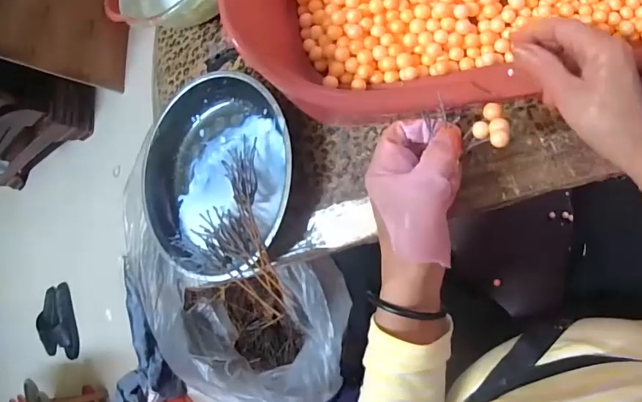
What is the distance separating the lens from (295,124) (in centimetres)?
44.5

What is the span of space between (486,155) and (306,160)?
6.68 inches

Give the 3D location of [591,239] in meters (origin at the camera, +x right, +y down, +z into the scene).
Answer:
(0.286, 0.041, 0.417)

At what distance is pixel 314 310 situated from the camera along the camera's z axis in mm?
786

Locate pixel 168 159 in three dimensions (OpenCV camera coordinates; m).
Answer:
(-0.180, -0.048, 0.502)

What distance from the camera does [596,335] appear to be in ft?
0.986

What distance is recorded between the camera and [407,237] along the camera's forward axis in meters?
0.306

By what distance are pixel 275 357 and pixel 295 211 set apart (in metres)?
0.578

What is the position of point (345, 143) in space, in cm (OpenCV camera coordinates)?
(2.2, -5.3, 42.2)

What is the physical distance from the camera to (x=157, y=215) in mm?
494

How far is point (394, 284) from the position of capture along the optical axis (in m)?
0.316

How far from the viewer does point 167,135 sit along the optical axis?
0.496 metres

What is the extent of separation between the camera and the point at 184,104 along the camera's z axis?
48.2 centimetres

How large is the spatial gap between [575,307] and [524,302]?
1.255ft

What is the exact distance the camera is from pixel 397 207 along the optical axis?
31.1 centimetres
